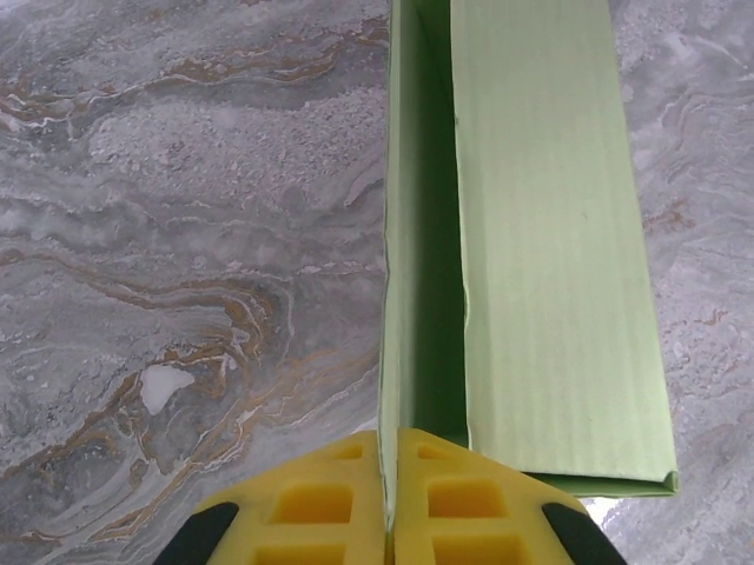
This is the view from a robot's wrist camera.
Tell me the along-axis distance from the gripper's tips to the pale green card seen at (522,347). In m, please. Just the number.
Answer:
0.009
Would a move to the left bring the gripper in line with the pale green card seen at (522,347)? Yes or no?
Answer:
no
